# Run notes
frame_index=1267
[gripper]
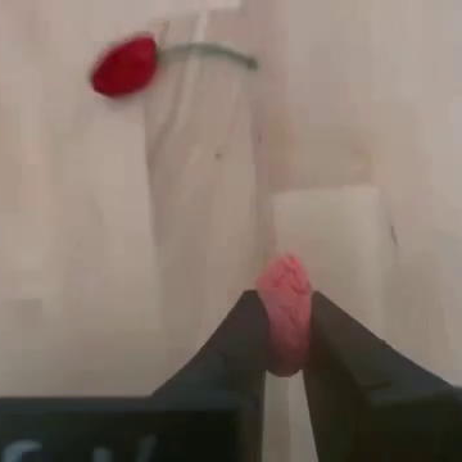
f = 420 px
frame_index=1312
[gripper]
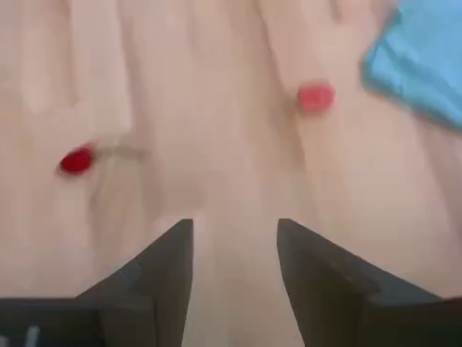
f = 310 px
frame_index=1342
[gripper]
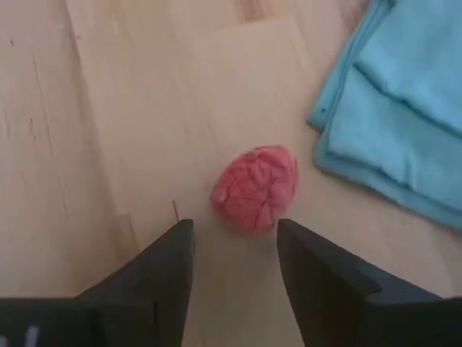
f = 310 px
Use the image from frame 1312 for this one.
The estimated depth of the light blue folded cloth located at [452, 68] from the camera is 0.29 metres.
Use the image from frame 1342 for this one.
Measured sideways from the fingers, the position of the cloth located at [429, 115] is 0.07 metres to the right.
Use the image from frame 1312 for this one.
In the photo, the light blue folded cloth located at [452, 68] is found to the right of the gripper.
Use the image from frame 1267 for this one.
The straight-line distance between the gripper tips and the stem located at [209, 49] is 0.12 metres.
